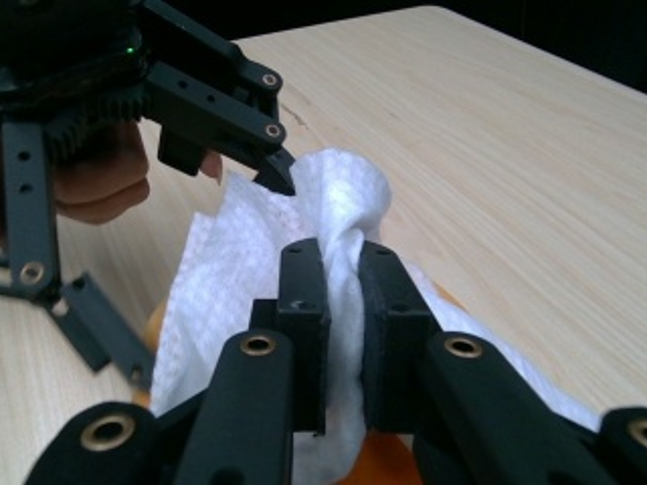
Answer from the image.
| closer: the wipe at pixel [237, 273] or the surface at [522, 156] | wipe at pixel [237, 273] |
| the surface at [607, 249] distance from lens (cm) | 30 |
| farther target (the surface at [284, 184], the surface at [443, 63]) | surface at [443, 63] |
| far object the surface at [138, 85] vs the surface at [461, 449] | surface at [138, 85] |
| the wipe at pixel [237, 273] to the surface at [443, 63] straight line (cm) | 46 |
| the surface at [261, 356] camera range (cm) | 7 |
